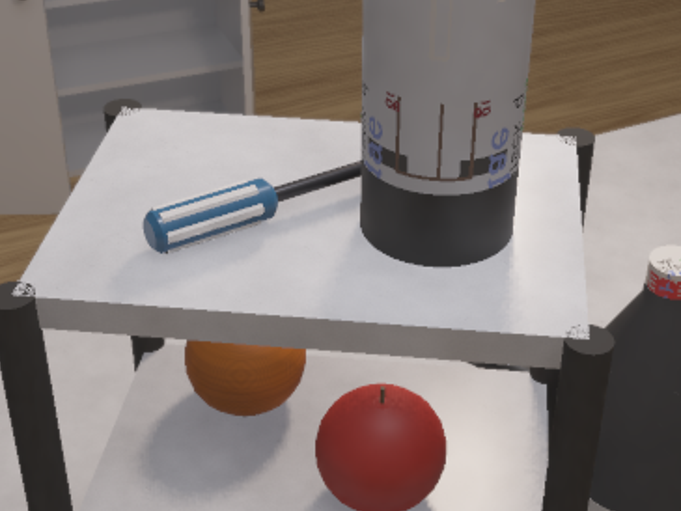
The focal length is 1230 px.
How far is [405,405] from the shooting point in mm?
656

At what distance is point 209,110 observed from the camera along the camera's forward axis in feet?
9.529

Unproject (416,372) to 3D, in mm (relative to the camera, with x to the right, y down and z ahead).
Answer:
(49, 74, 781)

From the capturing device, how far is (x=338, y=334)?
0.548 metres

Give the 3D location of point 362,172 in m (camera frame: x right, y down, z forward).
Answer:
(0.011, -0.039, 0.583)

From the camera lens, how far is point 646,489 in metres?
0.710

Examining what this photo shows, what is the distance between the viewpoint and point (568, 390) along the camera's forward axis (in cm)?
53.9

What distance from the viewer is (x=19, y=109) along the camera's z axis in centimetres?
241.4

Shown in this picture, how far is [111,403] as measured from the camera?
104.3cm

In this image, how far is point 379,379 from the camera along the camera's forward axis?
2.544 feet

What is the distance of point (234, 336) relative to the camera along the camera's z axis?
55.6cm
